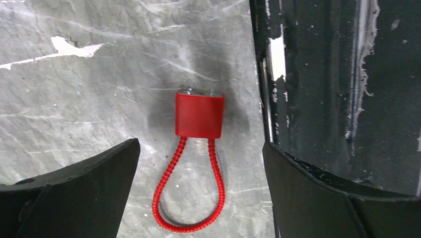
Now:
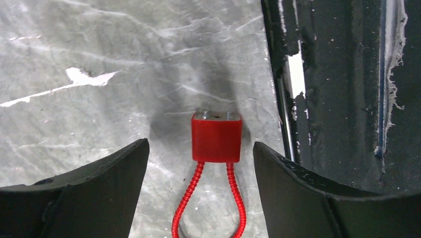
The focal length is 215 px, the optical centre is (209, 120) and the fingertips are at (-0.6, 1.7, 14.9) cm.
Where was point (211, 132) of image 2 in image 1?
[194, 108]
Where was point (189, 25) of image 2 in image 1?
[177, 2]
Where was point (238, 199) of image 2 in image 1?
[218, 178]
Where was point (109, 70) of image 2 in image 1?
[96, 41]
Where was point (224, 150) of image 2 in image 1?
[206, 127]
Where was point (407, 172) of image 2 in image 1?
[373, 156]
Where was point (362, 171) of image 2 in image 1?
[334, 154]
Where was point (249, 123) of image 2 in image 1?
[231, 103]
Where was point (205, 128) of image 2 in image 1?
[189, 104]
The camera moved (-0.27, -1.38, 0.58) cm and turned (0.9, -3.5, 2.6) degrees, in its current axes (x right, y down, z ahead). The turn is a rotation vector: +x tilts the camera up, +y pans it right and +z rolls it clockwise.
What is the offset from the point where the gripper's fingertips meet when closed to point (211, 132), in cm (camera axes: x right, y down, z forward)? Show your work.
Match in image 1: (194, 108)
Lens distortion: small
With the camera's turn undone = (194, 108) rotated by (-0.9, 3.5, -2.6) degrees = (207, 112)
Parallax in y = 112 - 132 = -20 px
Pixels from centre = 112 - 120 = -8 px
Depth = (focal length × move down - pixels from centre × move ahead) / parallax = (215 × (-1.38) - (-8) × 0.58) / (-20) = (-296.7 - (-4.64)) / (-20) = -292.06 / (-20) = 14.6 cm
Right of the camera = (x - centre x) × depth / focal length = (211 - 209) × 14.6 / 215 = 0.1 cm
Down from the camera = (y - centre y) × depth / focal length = (132 - 120) × 14.6 / 215 = 0.8 cm
Offset = (right, down, depth) - fingertips = (0.1, 0.8, 14.6) - (-0.6, 1.7, 14.9) = (0.7, -0.9, -0.3) cm
Would closing now pinch that exact spot? maybe
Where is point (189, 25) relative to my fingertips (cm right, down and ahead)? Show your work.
Match in image 1: (177, 2)
Lens distortion: small, but there's too little parallax to triangulate reliably
Estimated depth ≈ 13.4 cm
Right of the camera = (x - centre x) × depth / focal length = (189 - 209) × 13.4 / 215 = -1.2 cm
Down from the camera = (y - centre y) × depth / focal length = (25 - 120) × 13.4 / 215 = -5.9 cm
Offset = (right, down, depth) - fingertips = (-1.2, -5.9, 13.4) - (-0.6, 1.7, 14.9) = (-0.6, -7.6, -1.5) cm
Would closing now pinch that exact spot? no
